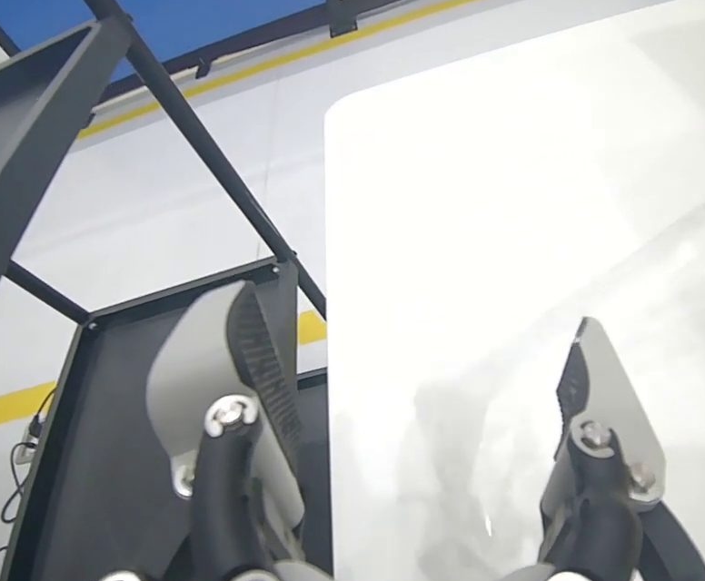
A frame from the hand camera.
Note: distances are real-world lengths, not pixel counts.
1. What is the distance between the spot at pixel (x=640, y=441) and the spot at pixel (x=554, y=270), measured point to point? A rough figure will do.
0.16 m
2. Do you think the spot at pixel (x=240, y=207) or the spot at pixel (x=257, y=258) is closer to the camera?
the spot at pixel (x=240, y=207)
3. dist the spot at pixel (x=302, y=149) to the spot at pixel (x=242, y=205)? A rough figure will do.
1.15 m
